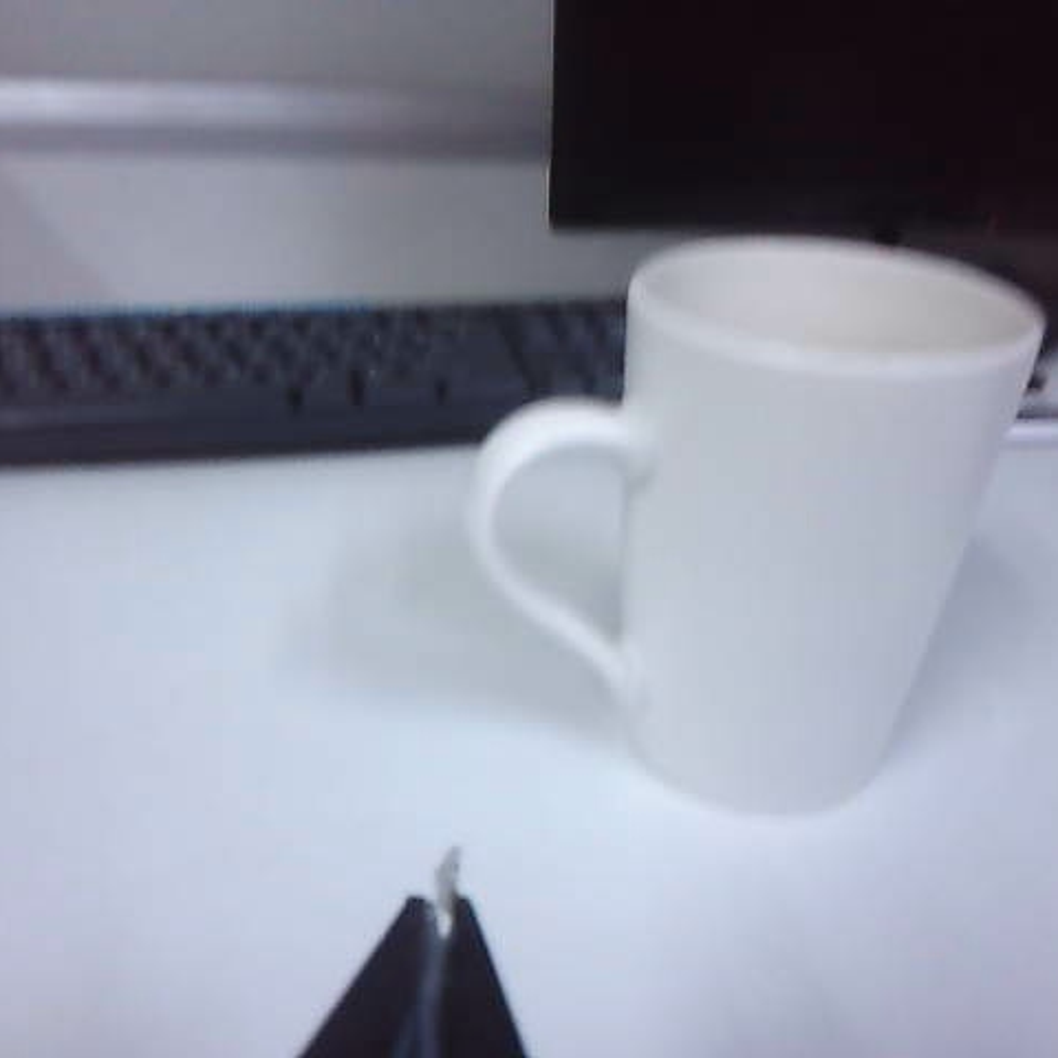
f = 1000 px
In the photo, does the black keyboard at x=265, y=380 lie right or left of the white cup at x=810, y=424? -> Left
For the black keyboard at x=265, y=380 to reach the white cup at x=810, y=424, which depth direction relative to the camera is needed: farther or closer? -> Closer
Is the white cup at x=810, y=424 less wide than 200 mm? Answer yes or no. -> Yes
